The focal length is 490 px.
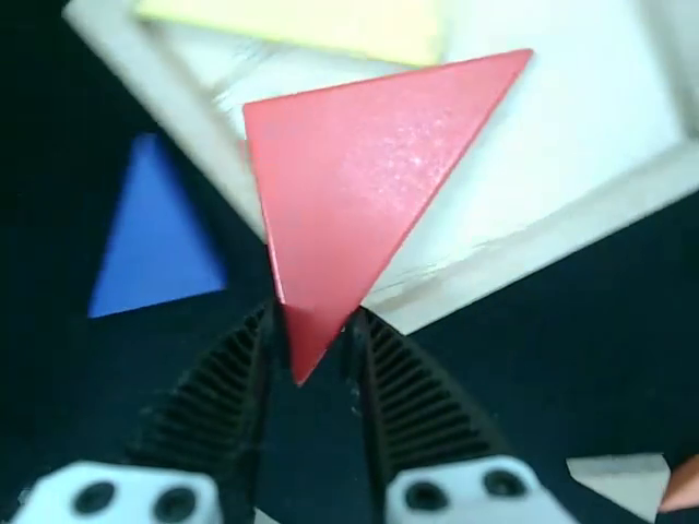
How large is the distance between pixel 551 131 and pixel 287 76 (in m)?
0.071

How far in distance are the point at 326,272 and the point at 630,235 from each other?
9.0cm

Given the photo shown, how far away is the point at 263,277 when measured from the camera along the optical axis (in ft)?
0.519

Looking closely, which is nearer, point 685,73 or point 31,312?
point 685,73

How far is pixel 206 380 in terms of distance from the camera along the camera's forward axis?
0.329 ft

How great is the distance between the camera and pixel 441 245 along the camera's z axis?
0.491 ft

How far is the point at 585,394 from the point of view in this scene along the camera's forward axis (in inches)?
6.85

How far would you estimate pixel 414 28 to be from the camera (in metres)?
0.122

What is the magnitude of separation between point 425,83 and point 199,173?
0.067 m

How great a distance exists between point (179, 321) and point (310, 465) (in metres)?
0.080

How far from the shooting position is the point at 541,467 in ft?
0.631

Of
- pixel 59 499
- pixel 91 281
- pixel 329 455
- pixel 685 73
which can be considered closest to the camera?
pixel 59 499

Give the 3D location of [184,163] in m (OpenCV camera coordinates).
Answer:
(-0.045, -0.026, 0.141)

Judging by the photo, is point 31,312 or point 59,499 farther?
point 31,312

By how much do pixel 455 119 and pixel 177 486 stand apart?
102 millimetres

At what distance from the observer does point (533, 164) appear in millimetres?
137

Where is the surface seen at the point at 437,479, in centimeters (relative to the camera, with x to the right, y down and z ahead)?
(1.4, 3.4, 7.6)

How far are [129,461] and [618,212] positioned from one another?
0.447 ft

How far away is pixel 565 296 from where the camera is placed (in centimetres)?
15.5

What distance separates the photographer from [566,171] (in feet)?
0.451

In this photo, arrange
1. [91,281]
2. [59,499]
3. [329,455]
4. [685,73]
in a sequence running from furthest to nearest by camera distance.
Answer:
[329,455]
[91,281]
[685,73]
[59,499]

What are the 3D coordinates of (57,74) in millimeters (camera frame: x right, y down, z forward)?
(-75, -48, 131)

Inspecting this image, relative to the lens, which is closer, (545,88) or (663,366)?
(545,88)
